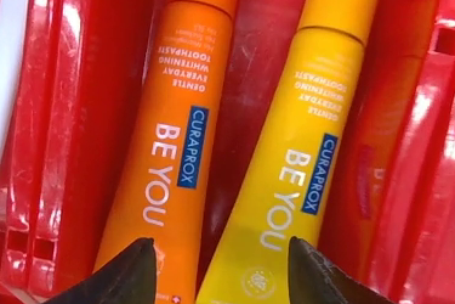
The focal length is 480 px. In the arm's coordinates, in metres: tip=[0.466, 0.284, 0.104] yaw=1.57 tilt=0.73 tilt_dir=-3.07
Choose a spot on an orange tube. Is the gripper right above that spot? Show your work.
Orange tube: at (160, 195)
Where the gripper would land: (229, 218)
Offset right in the image ≈ -0.027 m
Offset up in the image ≈ 0.011 m
Image right, in the arm's axes = (cos(yaw), sin(yaw)) = (cos(1.57), sin(1.57)) = (0.001, 1.000)
Image up, in the arm's axes = (-sin(yaw), cos(yaw)) = (-1.000, 0.001)
Move = offset right × image right + offset up × image up = -0.027 × (0.001, 1.000) + 0.011 × (-1.000, 0.001) = (-0.011, -0.027) m
Goal = tip + move = (0.466, 0.284) + (-0.011, -0.027) = (0.455, 0.257) m
Distance to move = √((-0.011)² + (-0.027)²) = 0.029 m
Lined up (within 0.02 m)? 0.029 ≥ 0.02, so no
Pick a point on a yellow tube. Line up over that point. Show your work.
Yellow tube: at (282, 198)
Where the gripper would land: (229, 218)
Offset right in the image ≈ 0.021 m
Offset up in the image ≈ 0.009 m
Image right, in the arm's axes = (cos(yaw), sin(yaw)) = (cos(1.57), sin(1.57)) = (0.001, 1.000)
Image up, in the arm's axes = (-sin(yaw), cos(yaw)) = (-1.000, 0.001)
Move = offset right × image right + offset up × image up = 0.021 × (0.001, 1.000) + 0.009 × (-1.000, 0.001) = (-0.009, 0.021) m
Goal = tip + move = (0.466, 0.284) + (-0.009, 0.021) = (0.457, 0.305) m
Distance to move = √((-0.009)² + 0.021²) = 0.023 m
Already lined up (within 0.02 m)? 0.023 ≥ 0.02, so no
